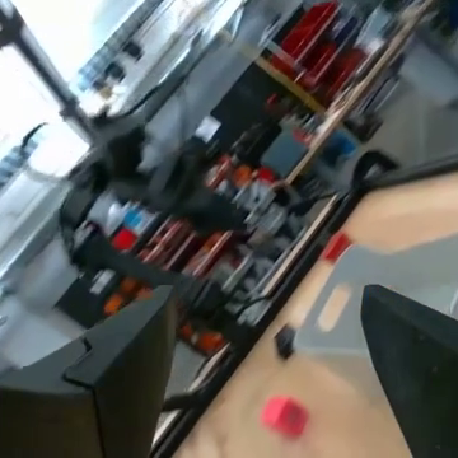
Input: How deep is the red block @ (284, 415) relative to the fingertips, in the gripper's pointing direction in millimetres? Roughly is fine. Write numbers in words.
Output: Two hundred fifty-four millimetres
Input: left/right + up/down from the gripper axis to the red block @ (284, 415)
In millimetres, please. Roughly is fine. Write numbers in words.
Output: Right fifty millimetres, down two hundred eighty-nine millimetres
